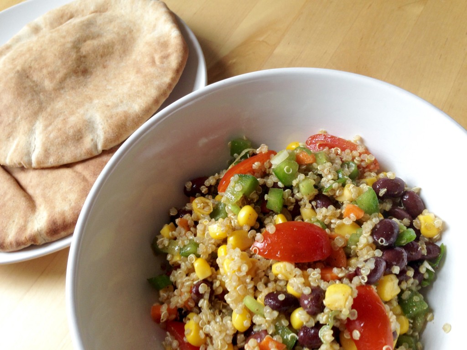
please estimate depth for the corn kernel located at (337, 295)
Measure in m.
0.207
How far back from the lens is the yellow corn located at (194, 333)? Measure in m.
0.225
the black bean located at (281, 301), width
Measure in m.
0.007
